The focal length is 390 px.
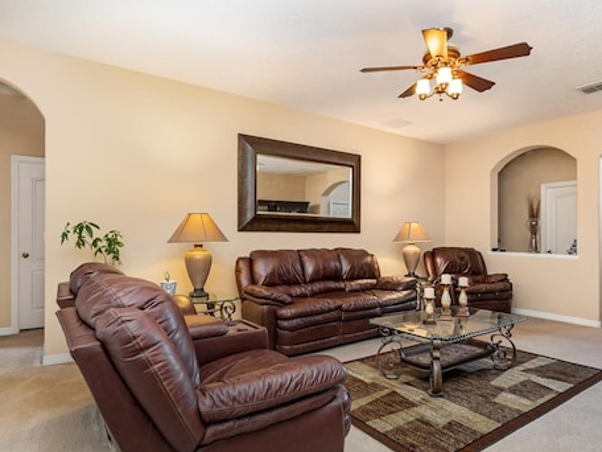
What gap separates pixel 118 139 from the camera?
12.8ft

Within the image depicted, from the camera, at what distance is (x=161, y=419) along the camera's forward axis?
1.17m

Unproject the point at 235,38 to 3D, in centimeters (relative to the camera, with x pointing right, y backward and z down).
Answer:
(-52, -326, -150)

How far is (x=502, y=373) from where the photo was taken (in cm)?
307

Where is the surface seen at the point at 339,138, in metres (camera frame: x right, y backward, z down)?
(0.55, -5.42, -1.20)

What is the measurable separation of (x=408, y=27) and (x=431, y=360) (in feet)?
8.31

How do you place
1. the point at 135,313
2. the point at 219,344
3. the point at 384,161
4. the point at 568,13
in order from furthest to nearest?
the point at 384,161 → the point at 568,13 → the point at 219,344 → the point at 135,313

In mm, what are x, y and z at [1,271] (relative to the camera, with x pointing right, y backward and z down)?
(-3442, -4663, 540)

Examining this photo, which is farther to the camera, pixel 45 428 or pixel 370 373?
pixel 370 373

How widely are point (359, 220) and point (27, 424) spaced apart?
4.23 meters

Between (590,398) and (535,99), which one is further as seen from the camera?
(535,99)

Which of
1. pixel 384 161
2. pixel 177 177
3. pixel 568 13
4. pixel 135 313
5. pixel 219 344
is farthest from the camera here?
pixel 384 161

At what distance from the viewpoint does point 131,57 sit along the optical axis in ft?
12.1

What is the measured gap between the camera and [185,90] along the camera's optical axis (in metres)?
4.26

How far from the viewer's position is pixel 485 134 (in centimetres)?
603

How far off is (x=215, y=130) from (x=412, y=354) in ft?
10.2

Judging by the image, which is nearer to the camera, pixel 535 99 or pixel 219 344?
pixel 219 344

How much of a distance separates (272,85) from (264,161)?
908 mm

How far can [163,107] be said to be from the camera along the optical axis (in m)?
4.13

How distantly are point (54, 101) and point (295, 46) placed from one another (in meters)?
2.19

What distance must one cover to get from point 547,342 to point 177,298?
3.82m

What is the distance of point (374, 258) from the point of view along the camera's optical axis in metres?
5.26

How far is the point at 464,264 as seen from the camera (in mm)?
5721
